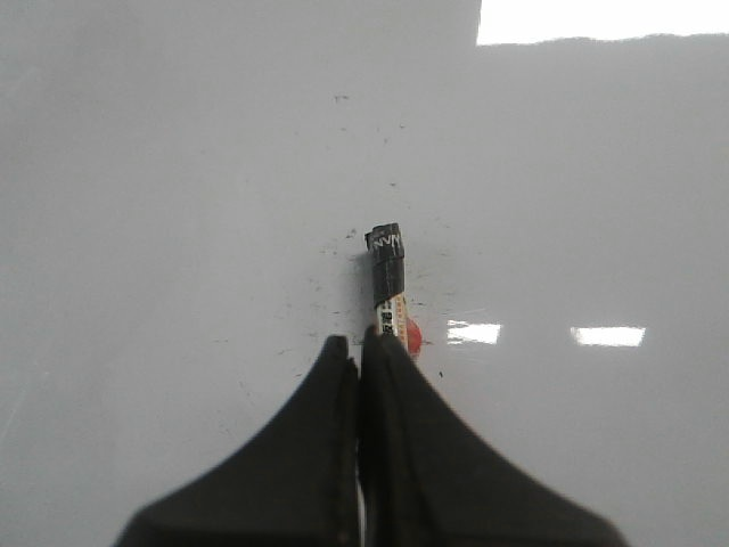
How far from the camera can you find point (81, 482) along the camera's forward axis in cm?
33.0

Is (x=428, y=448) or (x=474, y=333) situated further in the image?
(x=474, y=333)

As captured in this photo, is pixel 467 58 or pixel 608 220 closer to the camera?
pixel 608 220

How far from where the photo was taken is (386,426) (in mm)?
84

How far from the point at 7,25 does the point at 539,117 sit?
0.367m

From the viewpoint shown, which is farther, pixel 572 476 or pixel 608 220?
pixel 608 220

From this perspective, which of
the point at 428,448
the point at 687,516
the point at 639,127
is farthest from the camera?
the point at 639,127

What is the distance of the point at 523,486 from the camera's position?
0.065 m

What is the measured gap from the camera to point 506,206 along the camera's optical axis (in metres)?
0.343

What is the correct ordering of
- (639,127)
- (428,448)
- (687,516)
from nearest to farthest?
(428,448) < (687,516) < (639,127)

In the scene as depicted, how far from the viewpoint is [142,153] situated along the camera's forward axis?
1.199ft

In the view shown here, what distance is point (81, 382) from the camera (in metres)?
0.339

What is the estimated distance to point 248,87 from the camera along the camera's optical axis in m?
0.370

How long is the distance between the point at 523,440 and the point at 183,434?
0.645 ft

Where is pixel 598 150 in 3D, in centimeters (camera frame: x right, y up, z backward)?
(14.3, 6.0, -34.6)

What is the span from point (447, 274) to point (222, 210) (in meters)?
0.146

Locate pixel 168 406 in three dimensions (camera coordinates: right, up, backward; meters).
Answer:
(-0.117, -0.094, -0.334)

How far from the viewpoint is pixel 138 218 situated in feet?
1.171

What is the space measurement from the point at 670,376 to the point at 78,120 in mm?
399

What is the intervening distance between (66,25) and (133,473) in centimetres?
29.9

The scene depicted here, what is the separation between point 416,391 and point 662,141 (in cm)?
31.9

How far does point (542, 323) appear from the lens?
1.080ft

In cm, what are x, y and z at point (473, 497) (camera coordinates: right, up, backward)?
(1.2, -2.7, -6.2)
